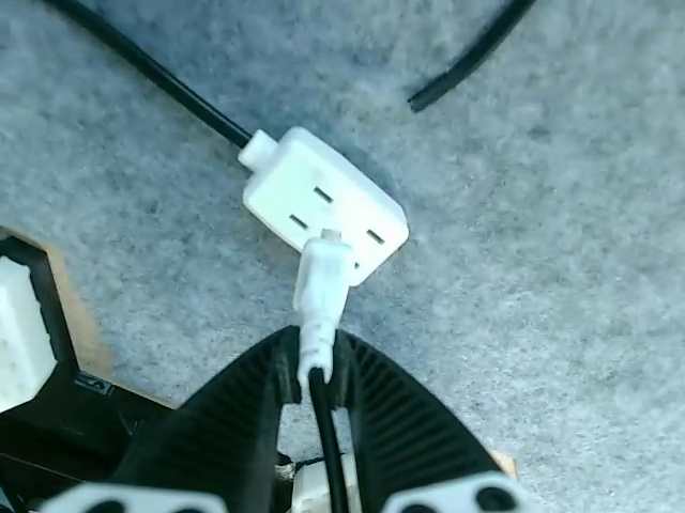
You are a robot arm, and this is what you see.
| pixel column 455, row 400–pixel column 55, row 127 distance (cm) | 19.8 |
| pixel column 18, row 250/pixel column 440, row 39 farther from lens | pixel column 18, row 250 |
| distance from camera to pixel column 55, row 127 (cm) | 17.1 |
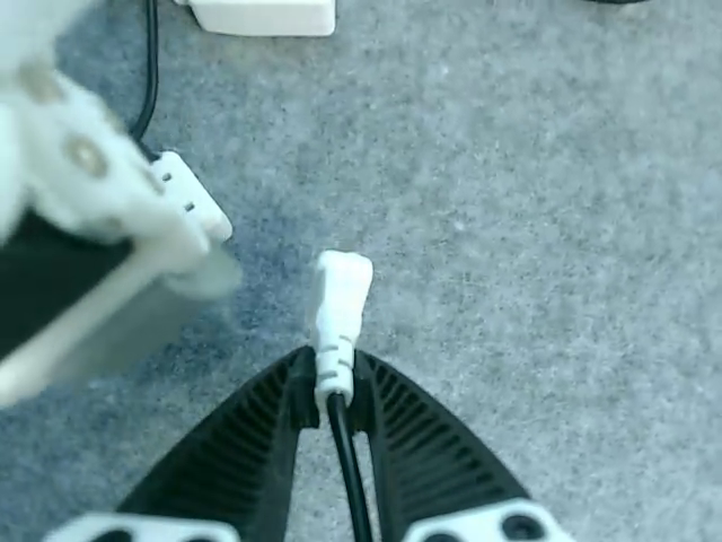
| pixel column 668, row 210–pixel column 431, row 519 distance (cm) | 17.5 |
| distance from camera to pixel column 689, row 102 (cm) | 20.9 |
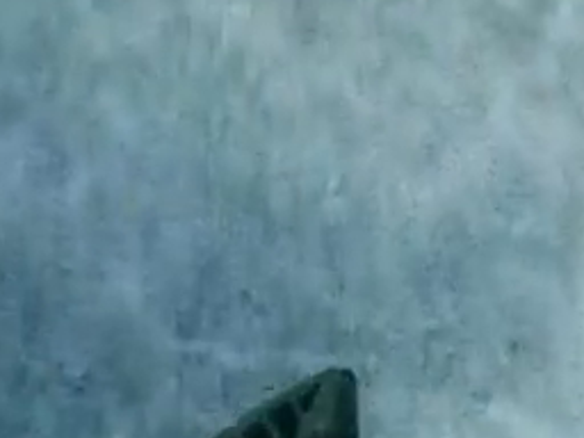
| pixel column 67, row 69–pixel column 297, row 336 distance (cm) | 6.2 |
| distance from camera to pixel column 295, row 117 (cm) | 18.2 |
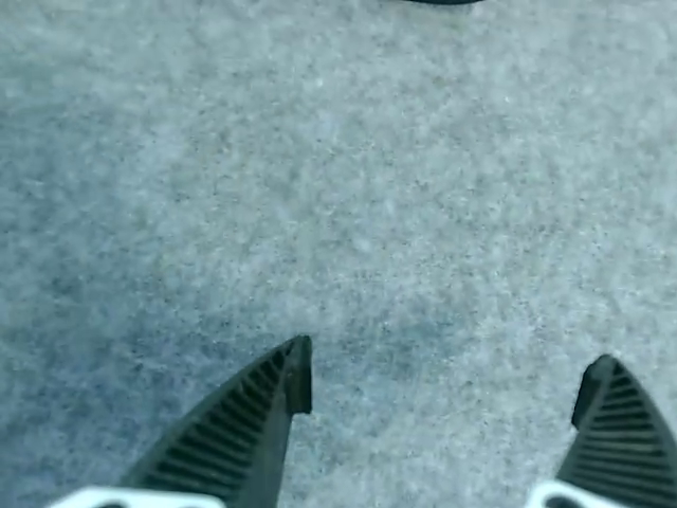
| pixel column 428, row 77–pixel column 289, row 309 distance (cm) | 11.1 |
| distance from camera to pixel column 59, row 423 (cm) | 14.5 |
